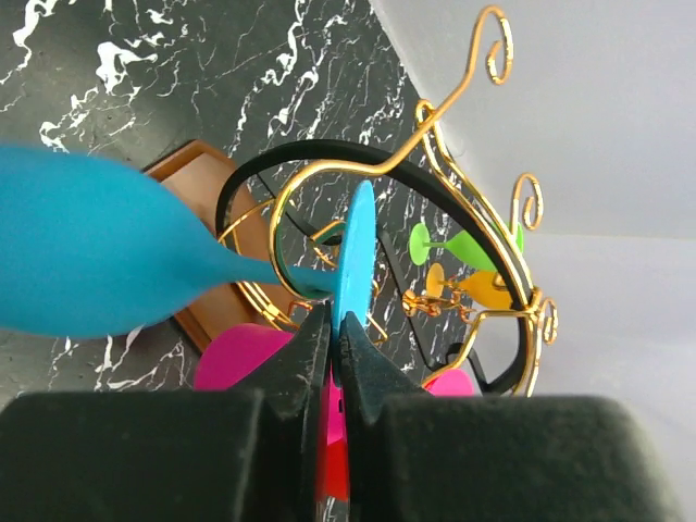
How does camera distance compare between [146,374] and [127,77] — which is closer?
[127,77]

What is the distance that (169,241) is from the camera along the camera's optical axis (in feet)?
0.50

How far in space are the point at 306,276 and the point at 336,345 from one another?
0.04 m

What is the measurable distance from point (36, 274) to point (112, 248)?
25mm

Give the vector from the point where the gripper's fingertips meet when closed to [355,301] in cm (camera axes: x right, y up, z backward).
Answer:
(0.7, 0.5, -1.0)

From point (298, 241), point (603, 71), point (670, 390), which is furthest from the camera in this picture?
point (670, 390)

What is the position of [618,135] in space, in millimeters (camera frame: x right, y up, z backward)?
(467, 216, -708)

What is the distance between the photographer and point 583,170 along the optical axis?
0.80 metres

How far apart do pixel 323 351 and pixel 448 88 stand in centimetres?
72.0

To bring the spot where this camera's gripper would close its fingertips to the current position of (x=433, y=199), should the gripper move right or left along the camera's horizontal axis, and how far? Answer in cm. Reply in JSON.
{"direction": "right", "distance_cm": 5.3}

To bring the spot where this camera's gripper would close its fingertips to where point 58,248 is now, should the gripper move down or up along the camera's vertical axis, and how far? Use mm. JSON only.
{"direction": "up", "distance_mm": 24}

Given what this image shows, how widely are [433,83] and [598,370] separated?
24.78 inches

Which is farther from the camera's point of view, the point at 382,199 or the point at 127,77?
the point at 382,199

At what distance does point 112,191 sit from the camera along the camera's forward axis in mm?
149

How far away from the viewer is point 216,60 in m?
0.41

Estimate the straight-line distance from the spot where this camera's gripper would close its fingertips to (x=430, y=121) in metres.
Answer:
0.12

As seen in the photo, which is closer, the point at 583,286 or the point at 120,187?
the point at 120,187

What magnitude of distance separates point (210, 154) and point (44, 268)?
10.81 inches

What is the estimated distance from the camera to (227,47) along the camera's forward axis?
41.4cm

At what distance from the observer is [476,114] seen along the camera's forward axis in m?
0.76

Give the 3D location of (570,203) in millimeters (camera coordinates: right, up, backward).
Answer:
(490, 128, -902)

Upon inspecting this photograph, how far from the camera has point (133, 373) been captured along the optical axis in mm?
360

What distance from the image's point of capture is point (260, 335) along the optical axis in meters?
0.29

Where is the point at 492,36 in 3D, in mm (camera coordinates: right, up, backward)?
(221, 332, -615)

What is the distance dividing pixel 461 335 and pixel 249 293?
25.68 inches

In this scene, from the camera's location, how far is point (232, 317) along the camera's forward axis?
16.35 inches

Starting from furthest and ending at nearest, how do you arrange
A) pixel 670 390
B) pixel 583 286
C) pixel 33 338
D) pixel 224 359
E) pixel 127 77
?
1. pixel 583 286
2. pixel 670 390
3. pixel 127 77
4. pixel 33 338
5. pixel 224 359
